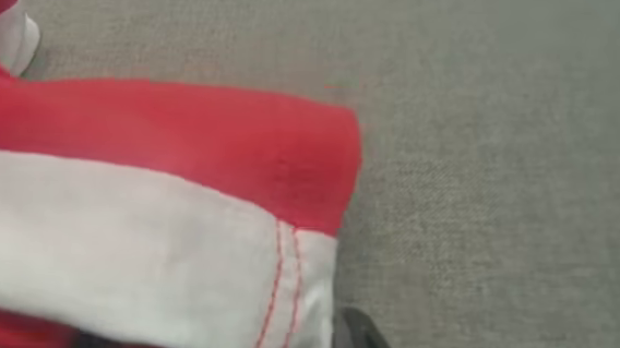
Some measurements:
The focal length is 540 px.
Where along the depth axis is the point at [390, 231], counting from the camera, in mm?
Approx. 132 mm.
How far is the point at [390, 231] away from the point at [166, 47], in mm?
Approx. 111 mm.
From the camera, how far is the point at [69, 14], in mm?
Approx. 221 mm.
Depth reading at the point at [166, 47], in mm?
Approx. 196 mm.
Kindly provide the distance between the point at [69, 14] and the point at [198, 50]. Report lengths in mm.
Approx. 69 mm.
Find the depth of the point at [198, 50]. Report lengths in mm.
Approx. 193 mm.
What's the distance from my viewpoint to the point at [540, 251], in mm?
Approx. 128 mm.
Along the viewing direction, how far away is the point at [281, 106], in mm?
Approx. 113 mm.
